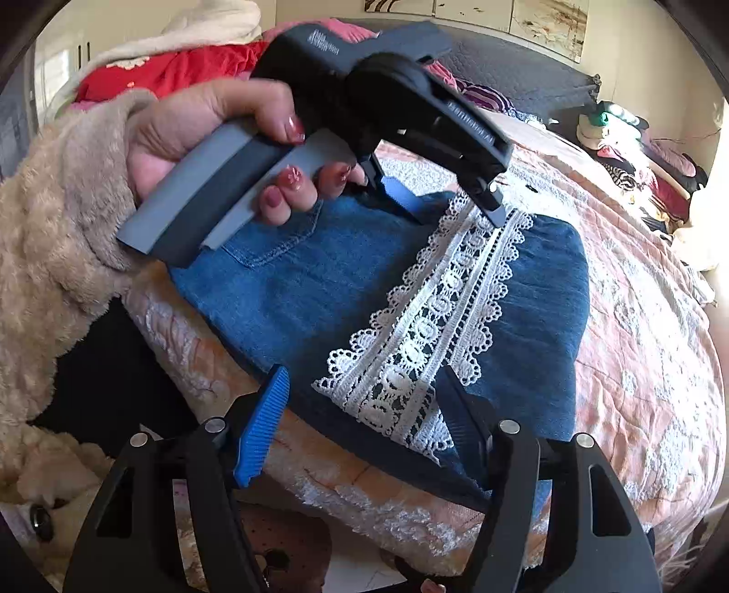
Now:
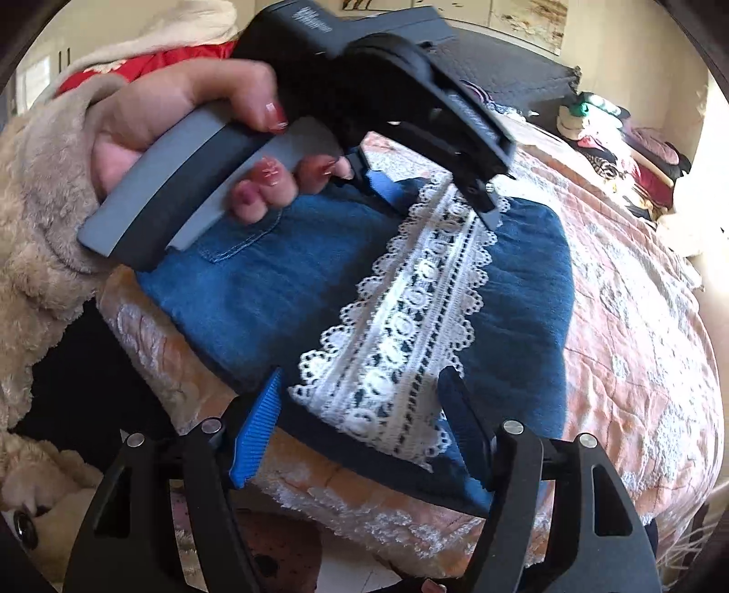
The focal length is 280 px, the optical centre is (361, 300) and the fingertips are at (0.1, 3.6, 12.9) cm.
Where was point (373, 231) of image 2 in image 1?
[405, 243]
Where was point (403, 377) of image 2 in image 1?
[422, 376]
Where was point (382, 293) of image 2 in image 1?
[408, 300]
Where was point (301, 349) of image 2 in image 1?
[331, 347]
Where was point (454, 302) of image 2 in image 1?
[475, 310]
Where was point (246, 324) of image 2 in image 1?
[285, 328]
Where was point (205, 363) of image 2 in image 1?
[241, 365]
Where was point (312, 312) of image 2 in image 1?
[347, 319]
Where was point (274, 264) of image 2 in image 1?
[311, 272]
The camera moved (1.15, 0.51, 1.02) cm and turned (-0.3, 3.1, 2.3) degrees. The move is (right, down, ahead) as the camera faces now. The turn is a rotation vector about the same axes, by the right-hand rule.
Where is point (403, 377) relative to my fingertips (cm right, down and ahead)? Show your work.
In image 1: (422, 376)
Lens distortion: too large to triangulate
Estimated depth ≈ 12.2 cm
Right of the camera ≈ 1.9 cm
Down from the camera ≈ 3.5 cm
From the fingertips = (right, down, depth) − fingertips = (1.9, 3.5, 12.2) − (0.1, 3.6, 12.9) = (1.8, -0.1, -0.7) cm
If I closed now, would that point be between the fingertips? yes
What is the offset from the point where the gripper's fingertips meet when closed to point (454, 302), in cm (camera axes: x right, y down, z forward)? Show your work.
In image 1: (475, 310)
Lens distortion: too large to triangulate
Estimated depth ≈ 14.7 cm
Right of the camera ≈ 5.1 cm
Down from the camera ≈ 0.1 cm
From the fingertips = (right, down, depth) − fingertips = (5.1, 0.1, 14.7) − (0.1, 3.6, 12.9) = (5.0, -3.5, 1.8) cm
If I closed now, would that point be between the fingertips? no
